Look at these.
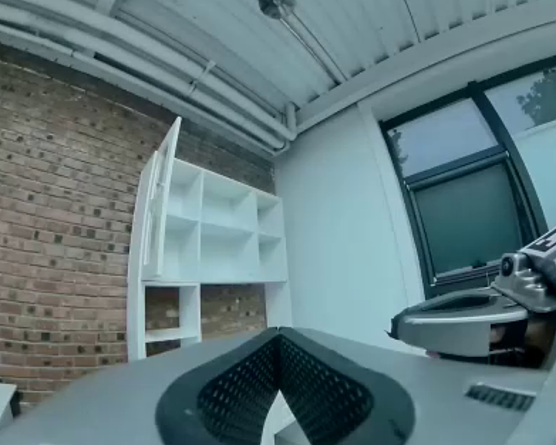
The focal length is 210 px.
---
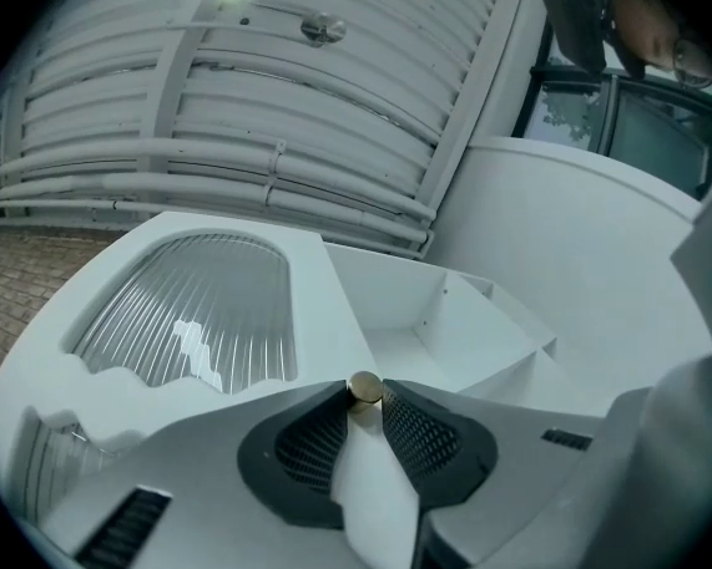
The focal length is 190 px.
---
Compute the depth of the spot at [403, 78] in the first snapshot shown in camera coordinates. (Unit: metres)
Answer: The camera is 1.43 meters from the spot at [403, 78] in the first snapshot shown.
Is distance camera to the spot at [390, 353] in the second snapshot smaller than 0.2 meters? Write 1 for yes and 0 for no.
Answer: 0
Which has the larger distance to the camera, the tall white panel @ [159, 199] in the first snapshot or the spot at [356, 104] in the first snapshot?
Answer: The spot at [356, 104] in the first snapshot is deeper.
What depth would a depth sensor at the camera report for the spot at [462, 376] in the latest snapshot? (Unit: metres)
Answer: The camera is 0.44 meters from the spot at [462, 376] in the latest snapshot.
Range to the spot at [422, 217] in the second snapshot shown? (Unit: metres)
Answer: The spot at [422, 217] in the second snapshot shown sits about 1.11 meters away.
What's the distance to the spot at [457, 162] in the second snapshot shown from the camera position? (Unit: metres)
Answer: Its depth is about 1.13 meters.
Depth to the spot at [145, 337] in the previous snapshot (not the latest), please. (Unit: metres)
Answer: The camera is 0.82 meters from the spot at [145, 337] in the previous snapshot (not the latest).
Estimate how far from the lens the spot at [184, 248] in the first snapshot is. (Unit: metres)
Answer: Roughly 1.19 meters.
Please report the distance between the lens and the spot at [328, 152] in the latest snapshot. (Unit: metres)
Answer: Roughly 1.09 meters from the viewpoint.
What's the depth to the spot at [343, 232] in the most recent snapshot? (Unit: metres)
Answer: Roughly 1.05 meters.
